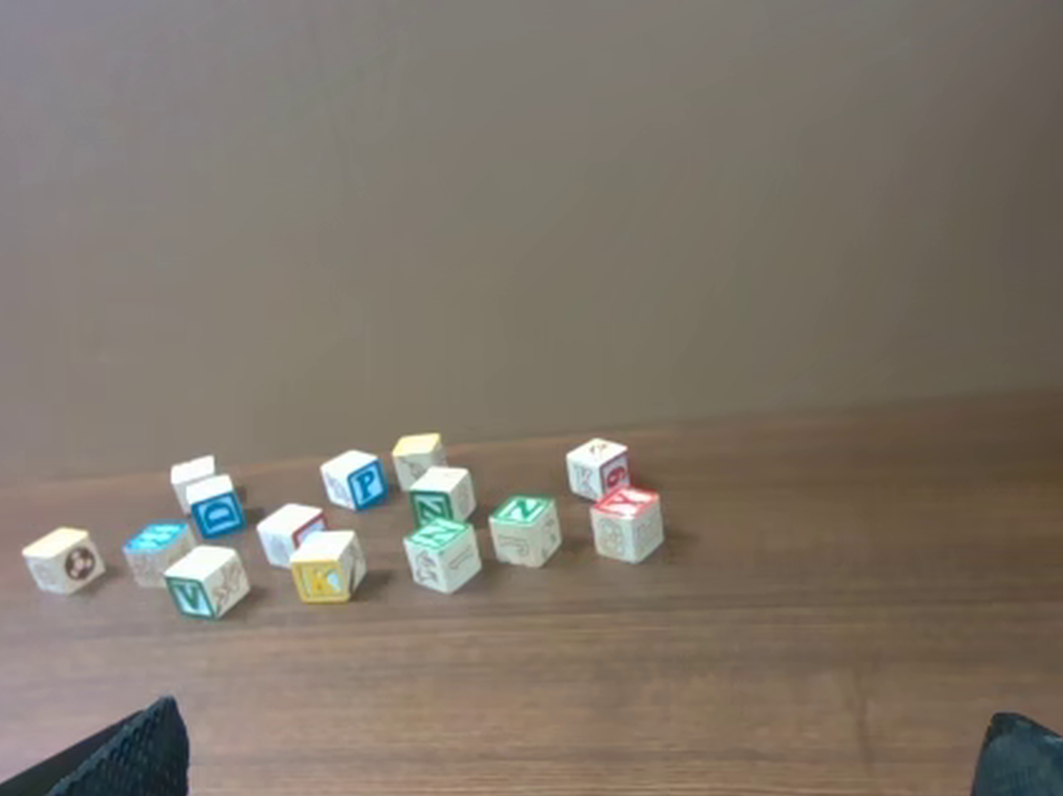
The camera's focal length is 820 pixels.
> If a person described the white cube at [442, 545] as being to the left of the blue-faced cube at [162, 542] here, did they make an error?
yes
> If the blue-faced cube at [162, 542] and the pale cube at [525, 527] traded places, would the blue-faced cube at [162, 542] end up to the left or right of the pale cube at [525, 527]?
right
